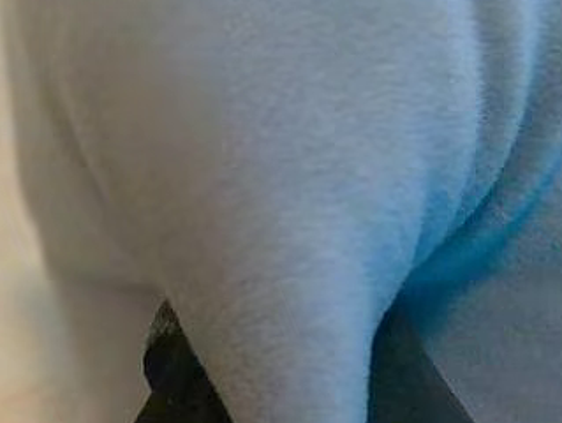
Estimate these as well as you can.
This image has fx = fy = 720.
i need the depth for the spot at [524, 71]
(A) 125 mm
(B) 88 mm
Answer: B
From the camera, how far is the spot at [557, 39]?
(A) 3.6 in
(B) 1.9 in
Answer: A
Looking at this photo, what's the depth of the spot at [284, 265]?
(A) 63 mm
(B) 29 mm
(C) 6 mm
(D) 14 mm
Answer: A
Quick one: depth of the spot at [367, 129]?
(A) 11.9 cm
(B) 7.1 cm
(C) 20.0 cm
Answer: B
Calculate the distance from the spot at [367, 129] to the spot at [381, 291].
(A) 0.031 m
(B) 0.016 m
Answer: B
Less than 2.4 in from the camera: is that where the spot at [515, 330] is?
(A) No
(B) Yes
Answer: A
